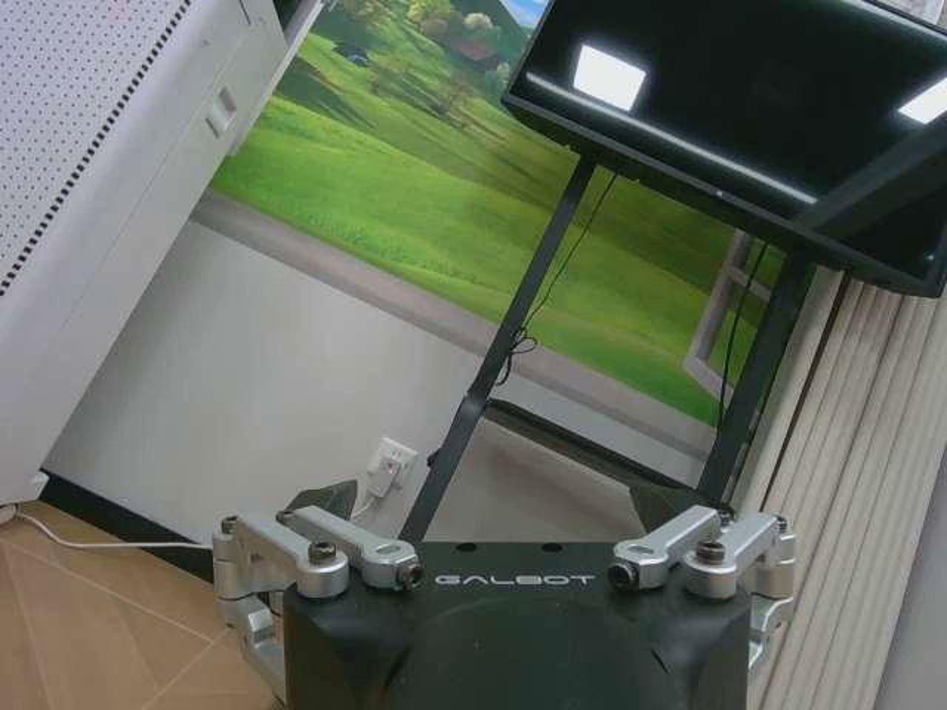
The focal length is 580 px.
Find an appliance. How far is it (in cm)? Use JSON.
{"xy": [129, 96], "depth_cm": 84.9}
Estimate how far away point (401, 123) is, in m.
1.383
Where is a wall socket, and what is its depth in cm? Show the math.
Location: (392, 462)
Edges: (376, 496), (402, 444)
Span in the image = √((402 − 376)² + (496 − 444)²) = 58 px
True span ≈ 12.3 cm
Depth = focal length × true span ÷ span in the image = 580 × 12.3 ÷ 58 = 123.0 cm
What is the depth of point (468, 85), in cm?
140.7
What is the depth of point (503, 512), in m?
1.277
